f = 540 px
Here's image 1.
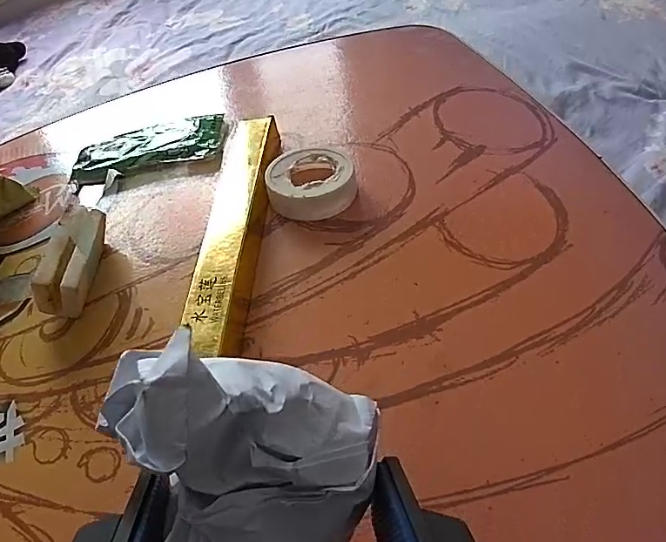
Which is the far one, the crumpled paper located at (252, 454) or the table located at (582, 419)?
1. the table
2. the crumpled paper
1. the table
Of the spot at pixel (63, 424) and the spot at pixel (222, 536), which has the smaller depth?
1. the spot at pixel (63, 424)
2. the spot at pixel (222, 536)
2. the spot at pixel (222, 536)
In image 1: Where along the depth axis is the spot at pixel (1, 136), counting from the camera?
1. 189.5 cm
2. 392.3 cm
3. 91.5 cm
3. 91.5 cm
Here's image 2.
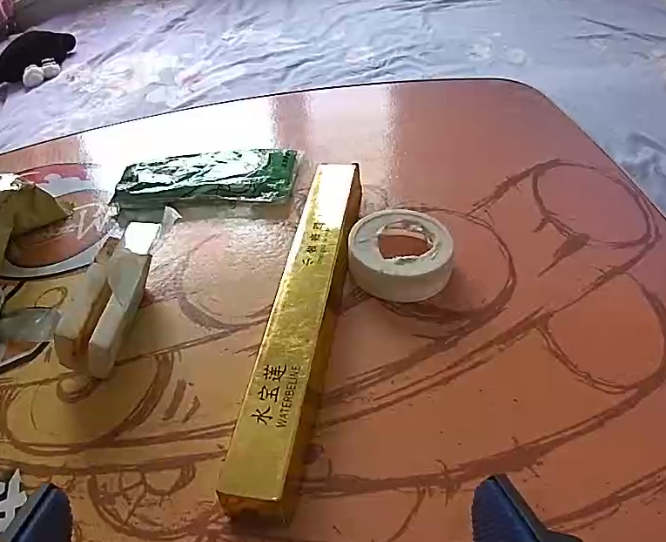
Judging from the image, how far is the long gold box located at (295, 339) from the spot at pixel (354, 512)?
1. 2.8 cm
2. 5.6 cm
2. 5.6 cm
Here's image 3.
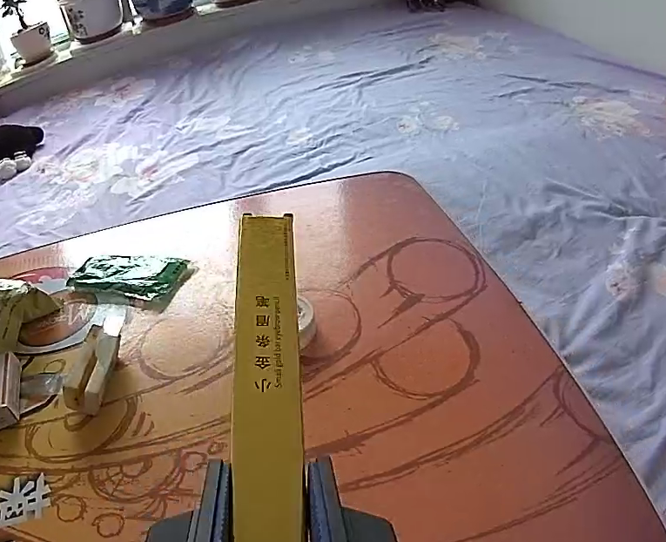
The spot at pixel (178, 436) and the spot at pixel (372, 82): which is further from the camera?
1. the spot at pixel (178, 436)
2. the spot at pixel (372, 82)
2. the spot at pixel (372, 82)
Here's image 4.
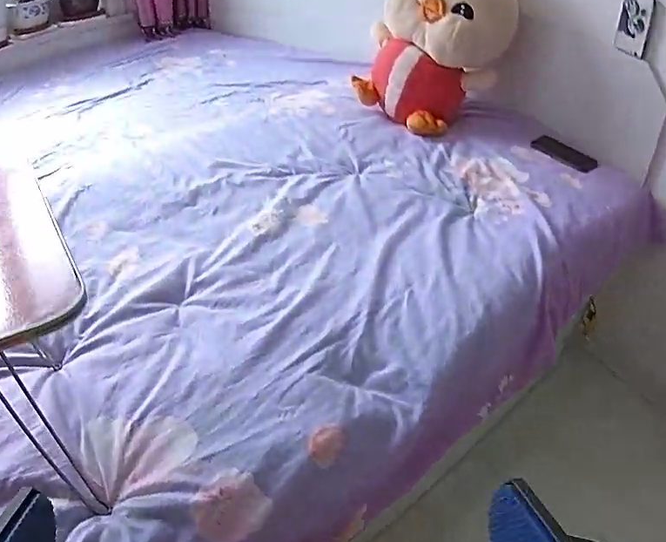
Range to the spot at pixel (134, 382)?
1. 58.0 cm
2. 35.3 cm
1. 58.0 cm
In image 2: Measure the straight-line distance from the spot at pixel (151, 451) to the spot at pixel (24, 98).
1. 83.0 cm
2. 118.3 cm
2. 118.3 cm
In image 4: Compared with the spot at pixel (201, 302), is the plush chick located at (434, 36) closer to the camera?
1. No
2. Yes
1. No
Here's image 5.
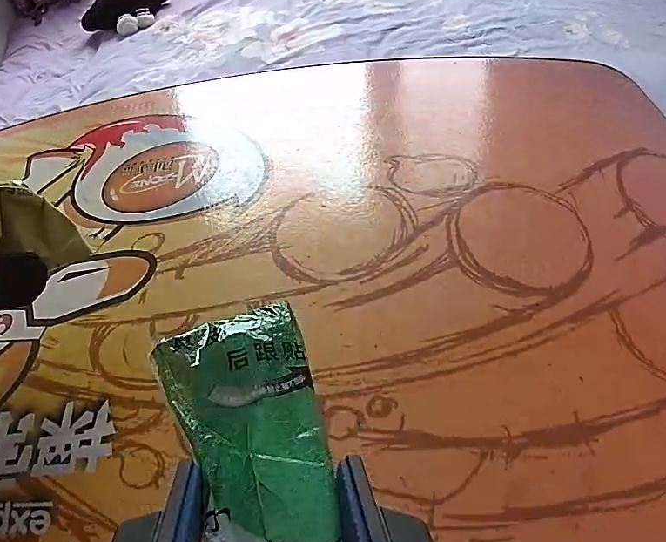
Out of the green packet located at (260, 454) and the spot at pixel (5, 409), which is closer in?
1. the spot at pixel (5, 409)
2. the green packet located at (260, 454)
2. the green packet located at (260, 454)
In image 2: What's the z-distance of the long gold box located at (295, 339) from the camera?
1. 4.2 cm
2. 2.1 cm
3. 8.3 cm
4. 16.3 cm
4. 16.3 cm
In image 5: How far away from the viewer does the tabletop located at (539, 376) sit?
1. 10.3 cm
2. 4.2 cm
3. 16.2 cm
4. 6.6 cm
3. 16.2 cm
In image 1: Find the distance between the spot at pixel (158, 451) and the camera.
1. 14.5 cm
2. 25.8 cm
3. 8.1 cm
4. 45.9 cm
3. 8.1 cm
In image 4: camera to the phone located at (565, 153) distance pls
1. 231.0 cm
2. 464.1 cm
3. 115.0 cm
3. 115.0 cm
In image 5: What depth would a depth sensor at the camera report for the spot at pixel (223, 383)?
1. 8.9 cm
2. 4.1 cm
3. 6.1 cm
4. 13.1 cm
4. 13.1 cm
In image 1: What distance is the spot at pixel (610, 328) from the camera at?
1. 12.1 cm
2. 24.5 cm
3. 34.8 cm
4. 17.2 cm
4. 17.2 cm
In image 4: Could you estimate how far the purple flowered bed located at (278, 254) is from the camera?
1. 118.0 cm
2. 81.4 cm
2. 81.4 cm
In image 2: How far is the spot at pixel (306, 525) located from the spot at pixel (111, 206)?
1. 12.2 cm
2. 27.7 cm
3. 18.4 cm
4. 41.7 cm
3. 18.4 cm
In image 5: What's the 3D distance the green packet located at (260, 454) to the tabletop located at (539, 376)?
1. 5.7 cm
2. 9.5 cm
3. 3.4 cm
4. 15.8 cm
2. 9.5 cm
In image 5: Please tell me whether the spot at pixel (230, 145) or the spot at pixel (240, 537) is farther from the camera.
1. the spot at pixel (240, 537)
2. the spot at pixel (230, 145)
2. the spot at pixel (230, 145)
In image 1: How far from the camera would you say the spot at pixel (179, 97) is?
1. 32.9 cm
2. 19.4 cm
1. 32.9 cm
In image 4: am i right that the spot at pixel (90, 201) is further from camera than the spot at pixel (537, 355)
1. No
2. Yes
2. Yes
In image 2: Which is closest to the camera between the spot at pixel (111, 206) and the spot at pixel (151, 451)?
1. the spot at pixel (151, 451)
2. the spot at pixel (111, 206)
1. the spot at pixel (151, 451)
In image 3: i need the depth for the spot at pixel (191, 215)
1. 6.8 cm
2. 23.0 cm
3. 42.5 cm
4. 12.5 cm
3. 42.5 cm
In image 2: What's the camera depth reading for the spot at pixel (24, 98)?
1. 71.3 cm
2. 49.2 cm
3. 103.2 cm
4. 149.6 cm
3. 103.2 cm
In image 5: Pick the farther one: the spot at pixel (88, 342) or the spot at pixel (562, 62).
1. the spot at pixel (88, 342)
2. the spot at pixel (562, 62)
2. the spot at pixel (562, 62)
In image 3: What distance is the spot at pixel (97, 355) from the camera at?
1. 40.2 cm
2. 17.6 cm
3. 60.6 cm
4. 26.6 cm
4. 26.6 cm
